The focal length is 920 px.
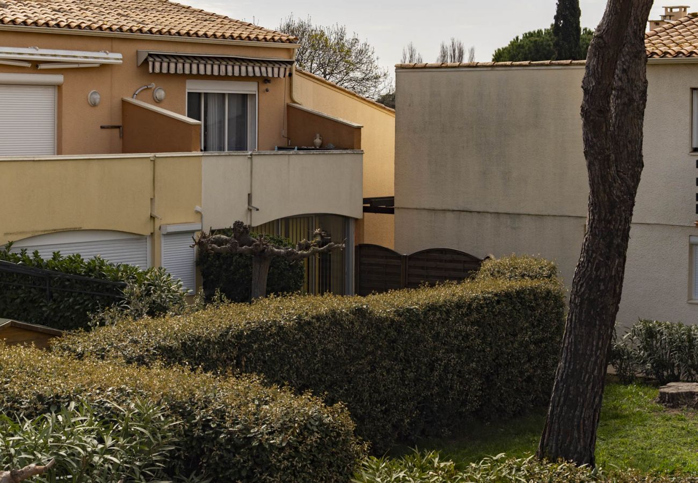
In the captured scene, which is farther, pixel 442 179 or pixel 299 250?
pixel 442 179

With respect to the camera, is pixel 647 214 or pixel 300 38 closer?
pixel 647 214

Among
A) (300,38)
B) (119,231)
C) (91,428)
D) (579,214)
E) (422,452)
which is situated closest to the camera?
(91,428)

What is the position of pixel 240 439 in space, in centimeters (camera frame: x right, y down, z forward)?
(-75, 137, 639)

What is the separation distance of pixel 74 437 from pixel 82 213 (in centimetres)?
1144

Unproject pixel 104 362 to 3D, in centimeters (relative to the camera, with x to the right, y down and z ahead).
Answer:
(-218, 108, 827)

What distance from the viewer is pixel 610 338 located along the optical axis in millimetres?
9992

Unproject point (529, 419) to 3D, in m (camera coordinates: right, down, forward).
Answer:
(2.69, 2.66, 13.81)

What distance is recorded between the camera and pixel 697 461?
437 inches

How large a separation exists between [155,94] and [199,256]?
460 centimetres

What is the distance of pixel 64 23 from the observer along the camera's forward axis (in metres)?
19.3

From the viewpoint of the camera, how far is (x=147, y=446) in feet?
19.6

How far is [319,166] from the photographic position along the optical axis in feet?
69.3

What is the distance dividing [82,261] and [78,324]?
3.93ft

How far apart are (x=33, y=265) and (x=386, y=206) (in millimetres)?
10971

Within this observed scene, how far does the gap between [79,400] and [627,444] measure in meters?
7.95

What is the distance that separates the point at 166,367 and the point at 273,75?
587 inches

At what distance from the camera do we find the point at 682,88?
1922 cm

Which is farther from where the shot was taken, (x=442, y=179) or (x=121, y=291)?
(x=442, y=179)

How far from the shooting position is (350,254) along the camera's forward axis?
72.9ft

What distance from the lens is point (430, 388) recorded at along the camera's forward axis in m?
12.4

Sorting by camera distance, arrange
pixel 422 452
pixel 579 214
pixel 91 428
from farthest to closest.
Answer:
pixel 579 214
pixel 422 452
pixel 91 428

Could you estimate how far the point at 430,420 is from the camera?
1266cm
